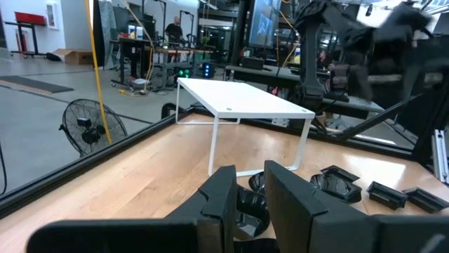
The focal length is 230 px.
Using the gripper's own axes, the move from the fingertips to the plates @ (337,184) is 19.9 cm to the right, 19.0 cm down and 27.1 cm forward.
